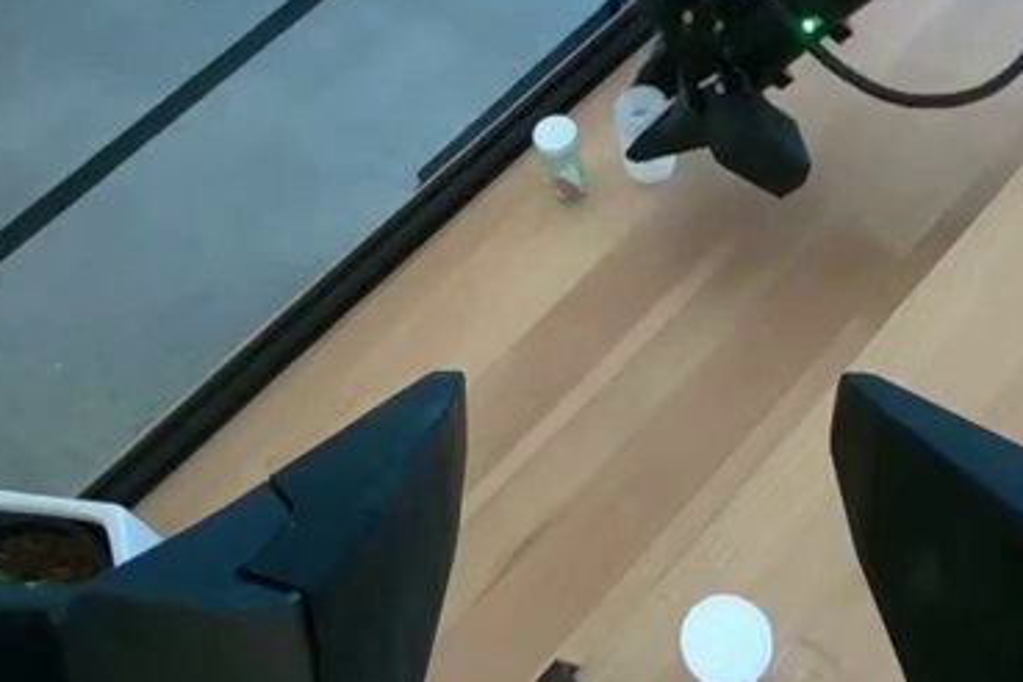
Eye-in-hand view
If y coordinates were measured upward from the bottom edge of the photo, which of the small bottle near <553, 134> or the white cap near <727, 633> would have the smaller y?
the white cap
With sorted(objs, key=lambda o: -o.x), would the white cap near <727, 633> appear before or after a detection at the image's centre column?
before
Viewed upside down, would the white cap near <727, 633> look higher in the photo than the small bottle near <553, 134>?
yes
